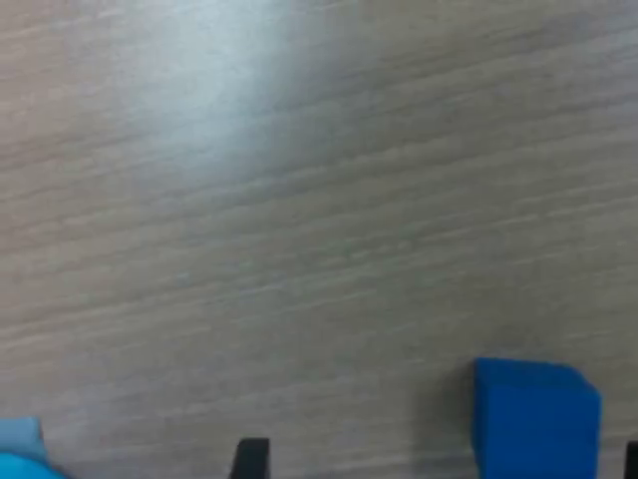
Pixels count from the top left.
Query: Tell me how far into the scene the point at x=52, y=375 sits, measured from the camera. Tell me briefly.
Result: In this image, the depth of the point at x=52, y=375 is roughly 19 centimeters.
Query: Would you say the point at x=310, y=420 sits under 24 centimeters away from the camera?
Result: yes
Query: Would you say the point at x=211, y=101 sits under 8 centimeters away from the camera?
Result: no
